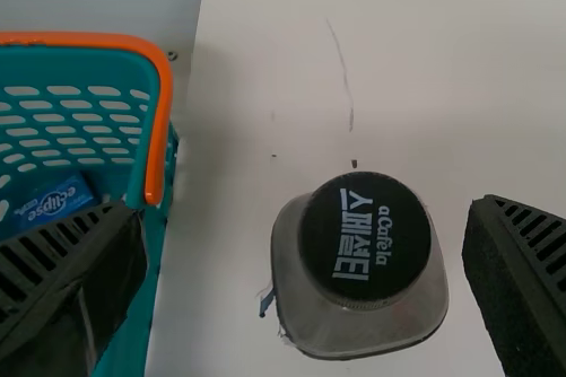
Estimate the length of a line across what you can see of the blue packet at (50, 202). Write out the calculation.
True size ≈ 7.5 cm
Endpoints: (13, 218), (88, 187)
Size in pixels = √((88 - 13)² + (218 - 187)²) = 81 px
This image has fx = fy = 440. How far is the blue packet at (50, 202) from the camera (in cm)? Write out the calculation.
Distance = focal length × true size / size in pixels = 440 × 7.5 / 81 = 40.7 cm
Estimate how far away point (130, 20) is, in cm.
48.7
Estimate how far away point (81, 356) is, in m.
0.083
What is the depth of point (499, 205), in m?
0.109
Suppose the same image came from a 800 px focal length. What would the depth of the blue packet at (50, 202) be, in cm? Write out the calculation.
Distance = focal length × true size / size in pixels = 800 × 7.5 / 81 = 74.1 cm
